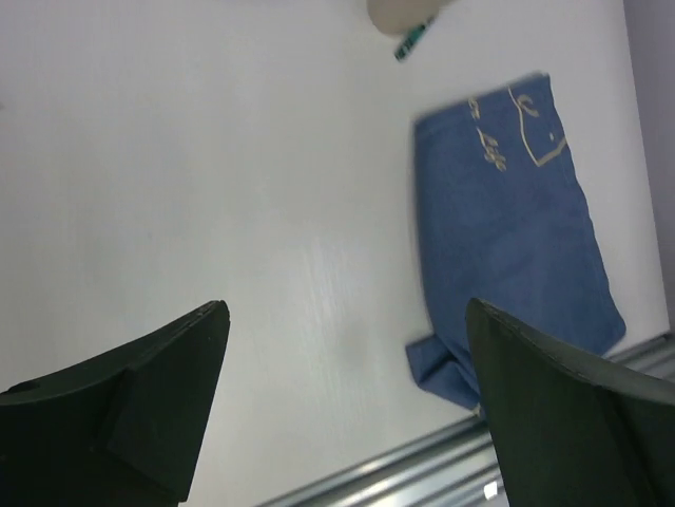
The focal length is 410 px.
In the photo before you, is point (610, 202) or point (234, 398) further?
point (610, 202)

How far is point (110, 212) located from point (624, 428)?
1.270 ft

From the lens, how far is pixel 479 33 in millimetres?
539

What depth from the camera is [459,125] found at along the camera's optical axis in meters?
0.503

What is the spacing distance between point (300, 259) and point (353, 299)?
0.074 meters

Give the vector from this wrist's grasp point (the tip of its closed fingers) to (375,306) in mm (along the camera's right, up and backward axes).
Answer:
(36, -39, -306)

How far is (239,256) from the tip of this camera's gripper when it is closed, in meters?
0.270

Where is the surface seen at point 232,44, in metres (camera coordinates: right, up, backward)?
(-0.110, 0.207, -0.406)

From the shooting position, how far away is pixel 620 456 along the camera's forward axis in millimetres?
64

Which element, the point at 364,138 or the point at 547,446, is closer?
the point at 547,446

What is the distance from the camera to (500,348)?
0.114 meters

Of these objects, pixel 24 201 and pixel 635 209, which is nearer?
pixel 24 201

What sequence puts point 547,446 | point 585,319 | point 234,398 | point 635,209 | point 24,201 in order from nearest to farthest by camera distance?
1. point 547,446
2. point 24,201
3. point 234,398
4. point 585,319
5. point 635,209

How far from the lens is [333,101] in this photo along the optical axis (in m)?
0.446

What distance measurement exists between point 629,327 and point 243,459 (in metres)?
0.602

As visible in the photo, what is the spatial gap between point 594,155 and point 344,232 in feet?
1.444

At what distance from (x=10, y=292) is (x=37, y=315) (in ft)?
0.088

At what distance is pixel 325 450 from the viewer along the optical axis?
0.426 m

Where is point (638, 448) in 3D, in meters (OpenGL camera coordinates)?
(0.043, -0.029, -0.060)

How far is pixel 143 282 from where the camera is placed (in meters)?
0.364

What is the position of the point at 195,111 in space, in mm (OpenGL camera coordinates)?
(-139, 135, -387)

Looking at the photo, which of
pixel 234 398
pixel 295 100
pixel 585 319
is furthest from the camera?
pixel 585 319

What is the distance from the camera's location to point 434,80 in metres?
0.504

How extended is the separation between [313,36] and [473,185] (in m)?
0.256

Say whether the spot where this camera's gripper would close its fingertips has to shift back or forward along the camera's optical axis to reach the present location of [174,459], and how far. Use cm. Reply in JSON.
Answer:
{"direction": "back", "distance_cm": 4.6}

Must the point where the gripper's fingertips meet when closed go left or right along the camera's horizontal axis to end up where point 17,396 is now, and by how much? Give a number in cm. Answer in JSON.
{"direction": "left", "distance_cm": 5.1}

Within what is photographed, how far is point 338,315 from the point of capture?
43.7 cm
